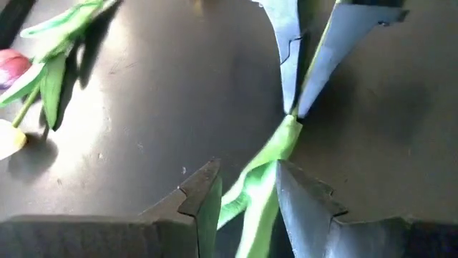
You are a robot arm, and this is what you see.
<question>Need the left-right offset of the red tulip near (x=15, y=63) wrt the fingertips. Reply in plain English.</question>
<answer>Something like 22.2 cm left.</answer>
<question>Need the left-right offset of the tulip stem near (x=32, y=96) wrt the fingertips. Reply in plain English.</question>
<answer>Something like 20.1 cm left.</answer>
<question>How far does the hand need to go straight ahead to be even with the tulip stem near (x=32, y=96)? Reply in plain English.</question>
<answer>The tulip stem near (x=32, y=96): 12.1 cm.</answer>
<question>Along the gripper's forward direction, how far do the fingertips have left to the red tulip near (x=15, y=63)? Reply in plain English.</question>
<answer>That'd be 13.7 cm.</answer>
